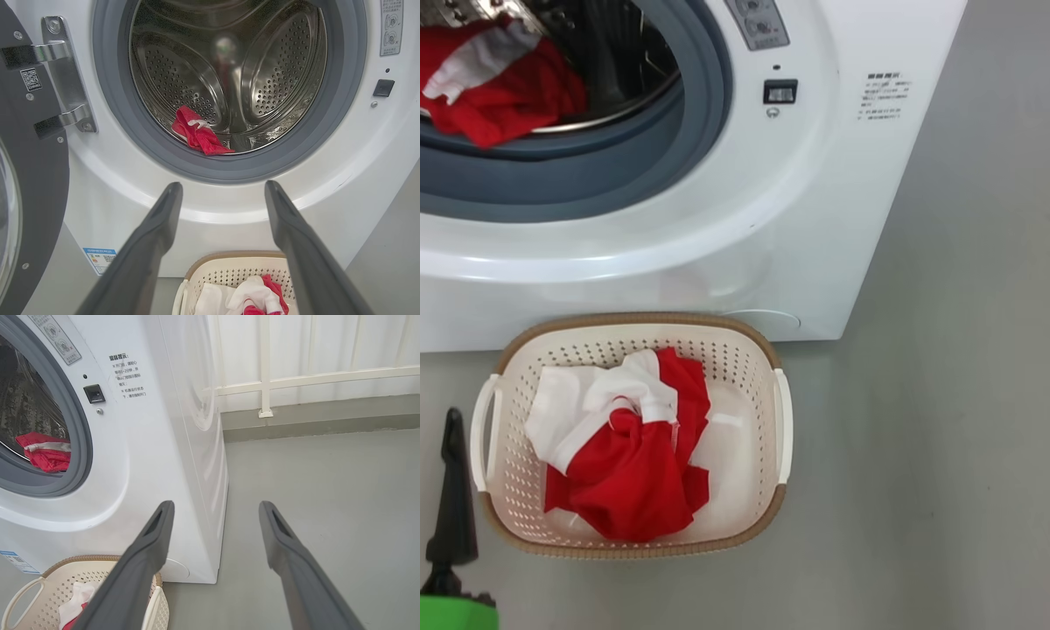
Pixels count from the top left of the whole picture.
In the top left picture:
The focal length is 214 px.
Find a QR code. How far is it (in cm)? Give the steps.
Pixel: (30, 79)
Endpoints: (27, 69), (35, 89)
Size in pixels = sqrt((35 - 27)^2 + (89 - 69)^2) = 22 px
Actual size ≈ 2.0 cm
Depth = focal length * actual size / size in pixels = 214 * 2.0 / 22 = 19.5 cm
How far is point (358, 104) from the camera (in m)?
0.284
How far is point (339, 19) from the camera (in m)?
0.231
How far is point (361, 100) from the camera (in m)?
0.281
